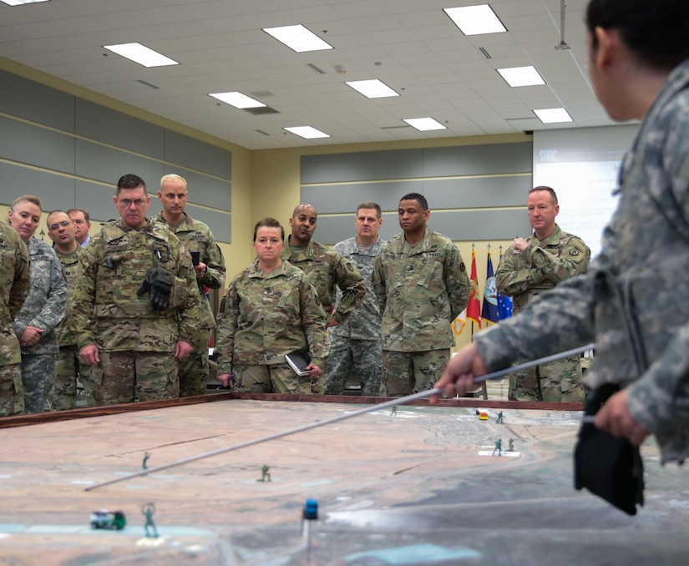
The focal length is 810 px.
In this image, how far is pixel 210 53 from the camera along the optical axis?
8555mm

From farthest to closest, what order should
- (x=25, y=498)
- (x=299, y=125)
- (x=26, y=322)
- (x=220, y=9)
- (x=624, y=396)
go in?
(x=299, y=125) > (x=220, y=9) > (x=26, y=322) > (x=25, y=498) > (x=624, y=396)

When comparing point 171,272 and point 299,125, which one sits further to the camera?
point 299,125

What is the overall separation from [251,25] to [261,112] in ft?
10.7

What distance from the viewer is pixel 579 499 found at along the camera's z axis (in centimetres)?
161

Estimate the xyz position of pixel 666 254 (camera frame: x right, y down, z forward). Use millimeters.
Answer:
(442, -39, 1107)

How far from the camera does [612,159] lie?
1151 cm

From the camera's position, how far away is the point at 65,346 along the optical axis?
217 inches

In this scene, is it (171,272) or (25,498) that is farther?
(171,272)

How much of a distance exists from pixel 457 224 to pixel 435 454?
33.8 ft

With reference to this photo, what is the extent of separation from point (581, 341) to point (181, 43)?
7.67 metres

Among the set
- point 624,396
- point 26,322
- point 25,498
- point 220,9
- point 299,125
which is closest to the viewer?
point 624,396

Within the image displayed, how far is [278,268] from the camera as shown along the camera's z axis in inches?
167

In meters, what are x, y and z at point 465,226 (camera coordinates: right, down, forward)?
(1.83, -0.85, 12.22)

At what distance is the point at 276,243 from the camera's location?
4289 mm

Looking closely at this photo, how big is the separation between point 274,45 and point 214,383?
369 cm

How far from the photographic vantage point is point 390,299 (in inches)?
196

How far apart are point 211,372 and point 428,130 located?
20.9 feet

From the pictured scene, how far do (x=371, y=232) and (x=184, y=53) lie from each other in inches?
151

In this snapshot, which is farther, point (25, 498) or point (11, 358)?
point (11, 358)

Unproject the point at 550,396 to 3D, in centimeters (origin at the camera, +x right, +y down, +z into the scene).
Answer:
(113, 62, 441)

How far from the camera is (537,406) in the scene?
3314 millimetres

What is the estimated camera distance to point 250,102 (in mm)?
10547
